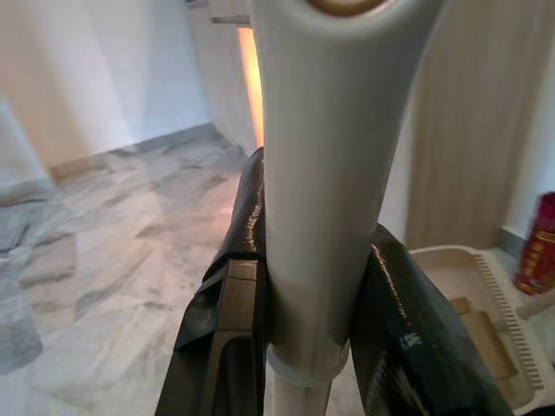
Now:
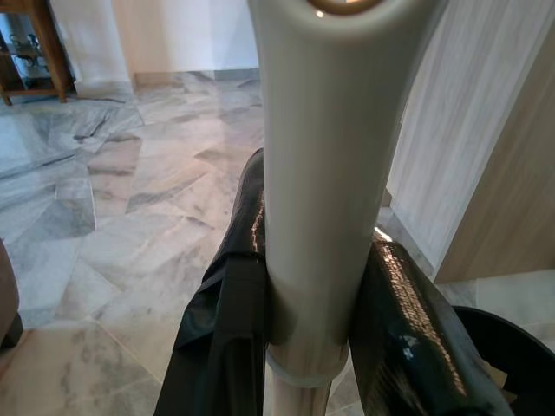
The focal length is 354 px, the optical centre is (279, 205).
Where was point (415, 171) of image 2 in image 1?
hidden
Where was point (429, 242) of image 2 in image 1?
hidden
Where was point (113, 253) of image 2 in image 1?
[70, 370]
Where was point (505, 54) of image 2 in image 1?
hidden
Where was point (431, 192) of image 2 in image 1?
hidden
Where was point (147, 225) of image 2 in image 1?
[103, 326]
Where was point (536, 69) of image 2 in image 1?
[421, 93]
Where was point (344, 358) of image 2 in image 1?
on the gripper
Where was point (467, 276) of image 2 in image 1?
hidden
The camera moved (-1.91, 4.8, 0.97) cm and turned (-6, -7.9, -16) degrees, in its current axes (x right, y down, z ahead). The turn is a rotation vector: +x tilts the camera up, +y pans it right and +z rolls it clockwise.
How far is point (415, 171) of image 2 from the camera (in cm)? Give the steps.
In image 1: hidden, so can't triangulate
Depth ≈ 104.4 cm
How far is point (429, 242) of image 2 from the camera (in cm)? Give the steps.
In image 1: hidden, so can't triangulate
Depth ≈ 100.8 cm
